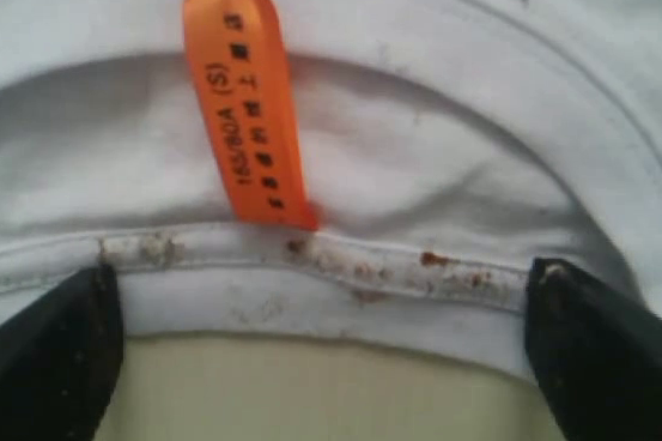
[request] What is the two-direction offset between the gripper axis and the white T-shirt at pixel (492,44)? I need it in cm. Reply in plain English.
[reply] To line the gripper up with the white T-shirt at pixel (492,44) in its own frame, it should move 3.1 cm to the right and 5.2 cm up.
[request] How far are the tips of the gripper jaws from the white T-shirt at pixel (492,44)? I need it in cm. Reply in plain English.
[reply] The white T-shirt at pixel (492,44) sits 6.1 cm from the gripper's fingertips.
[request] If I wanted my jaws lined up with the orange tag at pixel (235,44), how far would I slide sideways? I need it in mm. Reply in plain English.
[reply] The lateral move that lines the hand up with the orange tag at pixel (235,44) is 14 mm to the left.
